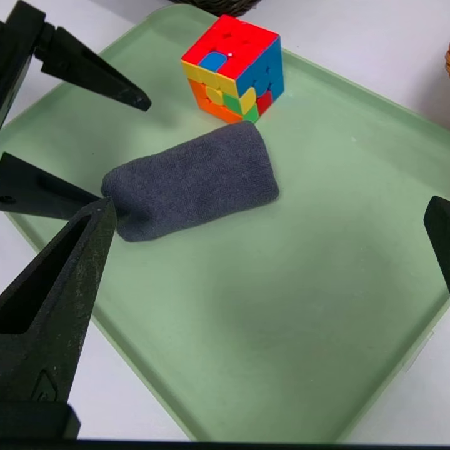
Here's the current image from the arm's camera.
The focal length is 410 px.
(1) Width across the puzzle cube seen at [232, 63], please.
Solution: A gripper closing on the puzzle cube seen at [232, 63] needs an opening of about 8.3 centimeters.
